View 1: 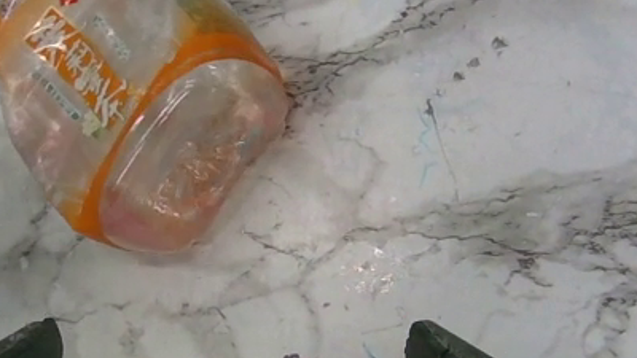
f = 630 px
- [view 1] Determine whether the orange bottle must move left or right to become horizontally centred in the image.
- Right.
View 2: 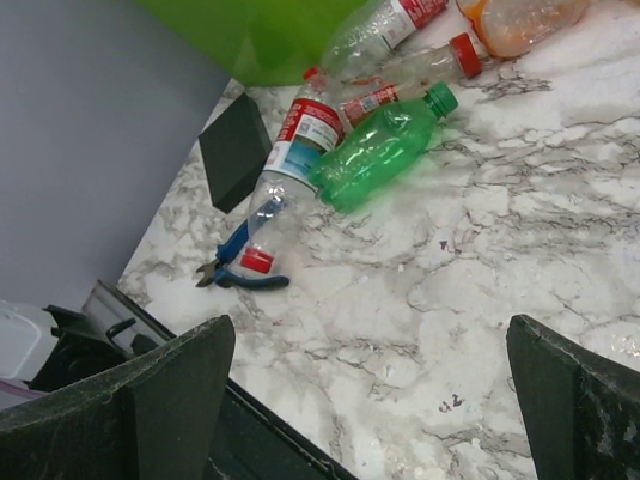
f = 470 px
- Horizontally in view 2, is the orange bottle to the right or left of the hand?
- Right.
